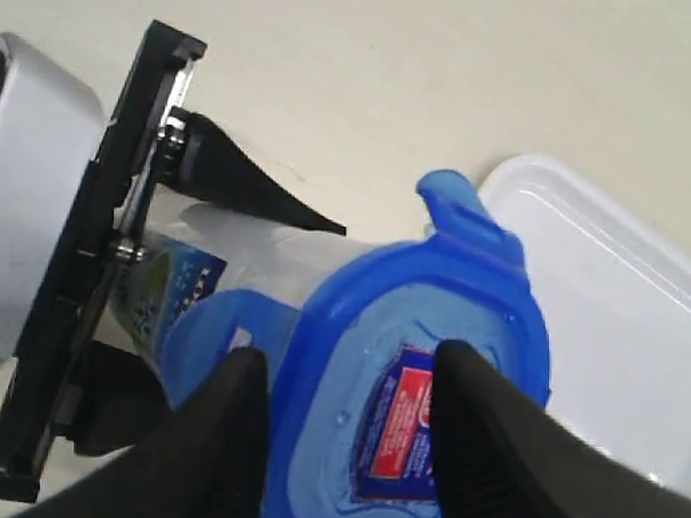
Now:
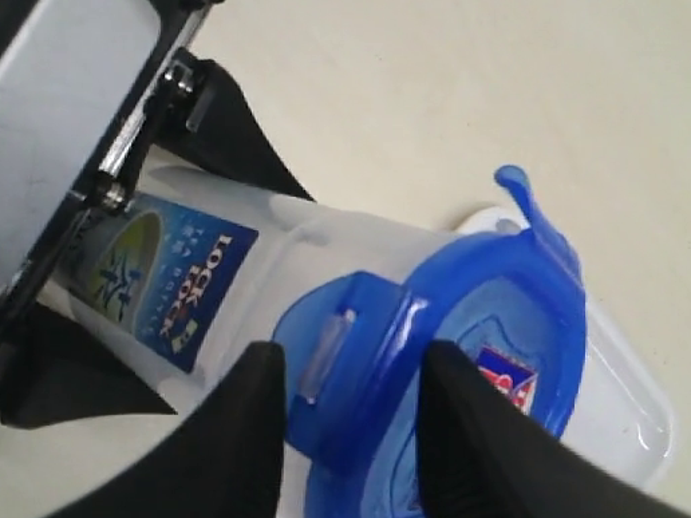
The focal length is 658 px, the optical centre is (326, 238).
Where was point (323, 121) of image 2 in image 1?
[329, 120]
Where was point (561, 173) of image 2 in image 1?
[578, 110]
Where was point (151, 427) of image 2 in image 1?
hidden
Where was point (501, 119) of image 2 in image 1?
[502, 75]
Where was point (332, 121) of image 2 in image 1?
[338, 117]
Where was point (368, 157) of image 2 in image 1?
[379, 141]
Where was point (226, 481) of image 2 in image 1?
on the gripper
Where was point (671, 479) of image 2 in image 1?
out of view
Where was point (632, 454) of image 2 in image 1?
out of view
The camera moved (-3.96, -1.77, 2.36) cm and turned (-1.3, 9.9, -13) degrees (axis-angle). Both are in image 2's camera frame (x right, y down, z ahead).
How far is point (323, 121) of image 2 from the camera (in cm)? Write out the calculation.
Same point in image 1: (329, 120)
Lens distortion: small
Corrected for the turn = (329, 120) rotated by (1.3, -9.9, 13) degrees = (244, 94)
Disparity in x = 244 - 323 = -79 px
Pixels from centre = 244 - 326 = -82 px
Depth = (focal length * move right - pixels from centre * move ahead) / disparity = (658 * (-3.96) - (-82) * 2.36) / (-79) = (-2605.68 - (-193.52)) / (-79) = -2412.16 / (-79) = 30.5 cm
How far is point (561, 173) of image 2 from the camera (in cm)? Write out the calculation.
Same point in image 1: (578, 110)
Lens distortion: small
Corrected for the turn = (578, 110) rotated by (1.3, -9.9, 13) degrees = (479, 146)
Disparity in x = 479 - 561 = -82 px
Pixels from centre = 479 - 326 = 153 px
Depth = (focal length * move right - pixels from centre * move ahead) / disparity = (658 * (-3.96) - 153 * 2.36) / (-82) = (-2605.68 - 361.08) / (-82) = -2966.76 / (-82) = 36.2 cm
